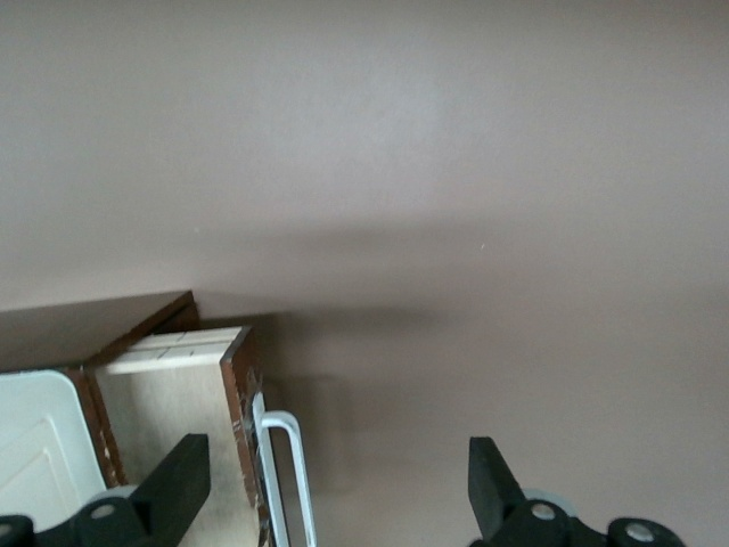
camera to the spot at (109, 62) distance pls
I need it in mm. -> ~457 mm
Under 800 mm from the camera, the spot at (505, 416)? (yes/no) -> yes
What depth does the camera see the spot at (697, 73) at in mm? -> ~458 mm
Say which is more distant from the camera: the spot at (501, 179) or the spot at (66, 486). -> the spot at (501, 179)
